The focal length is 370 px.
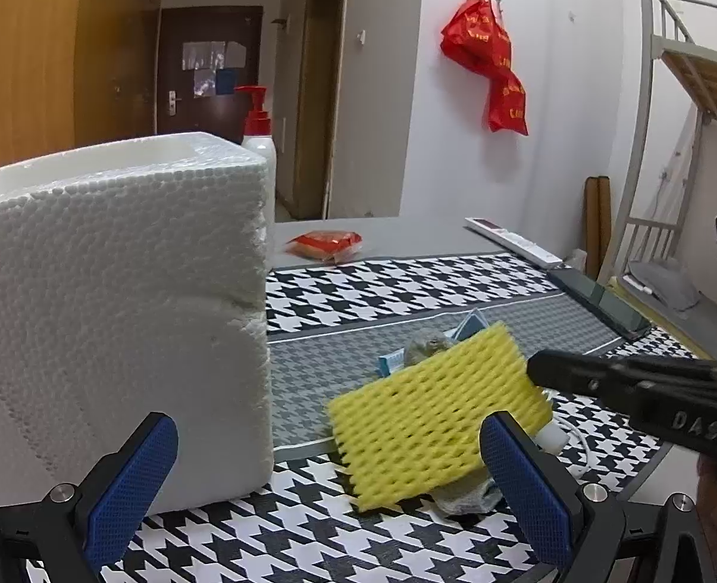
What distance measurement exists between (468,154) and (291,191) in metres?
1.793

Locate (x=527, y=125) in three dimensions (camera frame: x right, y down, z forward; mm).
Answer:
(834, -808, 1521)

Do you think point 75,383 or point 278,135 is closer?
point 75,383

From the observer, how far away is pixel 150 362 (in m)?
0.103

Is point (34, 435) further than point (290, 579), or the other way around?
point (290, 579)

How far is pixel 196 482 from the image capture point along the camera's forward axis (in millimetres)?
139

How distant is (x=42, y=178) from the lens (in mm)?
163

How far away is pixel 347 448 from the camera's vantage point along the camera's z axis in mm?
186

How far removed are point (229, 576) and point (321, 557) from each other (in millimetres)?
45

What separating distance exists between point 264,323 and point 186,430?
0.054 m

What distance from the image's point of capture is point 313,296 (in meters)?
0.356

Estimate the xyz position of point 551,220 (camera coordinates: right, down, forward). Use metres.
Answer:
(1.126, -0.415, 1.891)

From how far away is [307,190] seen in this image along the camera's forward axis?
281.5 cm

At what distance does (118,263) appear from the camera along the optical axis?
85 mm

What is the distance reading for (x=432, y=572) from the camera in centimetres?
13.6

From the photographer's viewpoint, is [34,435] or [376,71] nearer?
[34,435]

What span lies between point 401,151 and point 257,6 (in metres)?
2.914

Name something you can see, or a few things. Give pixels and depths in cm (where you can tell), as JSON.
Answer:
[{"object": "yellow foam net", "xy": [435, 417]}, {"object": "white styrofoam box", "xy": [81, 304], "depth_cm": 8.3}, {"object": "houndstooth cloth", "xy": [301, 554], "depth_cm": 13.9}, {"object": "red packet", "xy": [325, 245], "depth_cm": 42.6}, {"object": "grey knitted cloth", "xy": [423, 346], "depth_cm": 22.6}]
